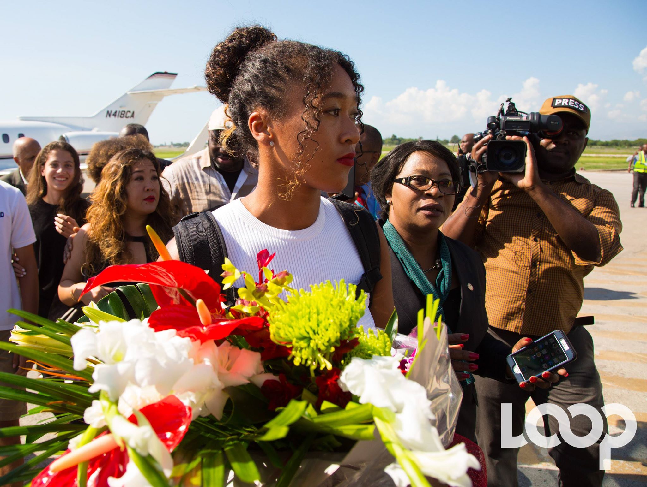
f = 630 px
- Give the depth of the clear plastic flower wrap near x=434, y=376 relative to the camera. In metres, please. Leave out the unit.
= 0.87
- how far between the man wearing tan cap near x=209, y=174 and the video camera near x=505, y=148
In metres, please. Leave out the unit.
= 1.07
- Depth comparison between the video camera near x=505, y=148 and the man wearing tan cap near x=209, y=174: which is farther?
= man wearing tan cap
